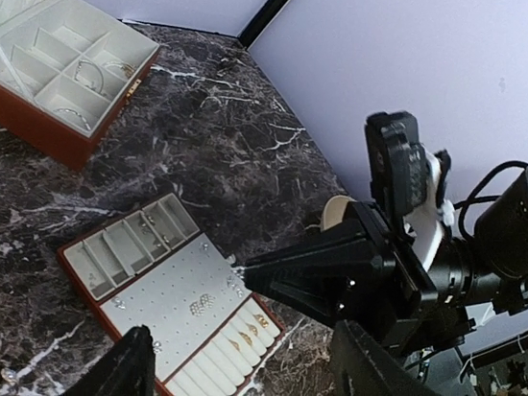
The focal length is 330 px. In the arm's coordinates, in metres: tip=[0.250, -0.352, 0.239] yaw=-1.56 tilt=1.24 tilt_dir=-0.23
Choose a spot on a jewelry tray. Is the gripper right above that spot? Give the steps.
Jewelry tray: at (147, 268)
Going straight down, the gripper lands at: (95, 375)
Gap right in the image ≈ 0.029 m
Gap up in the image ≈ 0.110 m
Image right, in the arm's axes = (cos(yaw), sin(yaw)) = (cos(-1.56), sin(-1.56)) = (0.011, -1.000)
Image up, in the arm's axes = (-sin(yaw), cos(yaw)) = (1.000, 0.011)
Move = gap right × image right + gap up × image up = 0.029 × (0.011, -1.000) + 0.110 × (1.000, 0.011) = (0.110, -0.028) m
New position = tip + move = (0.250, -0.352) + (0.110, -0.028) = (0.360, -0.380) m
Length of the move = √(0.110² + (-0.028)²) = 0.114 m
Lined up (within 0.02 m)? 0.114 ≥ 0.02, so no
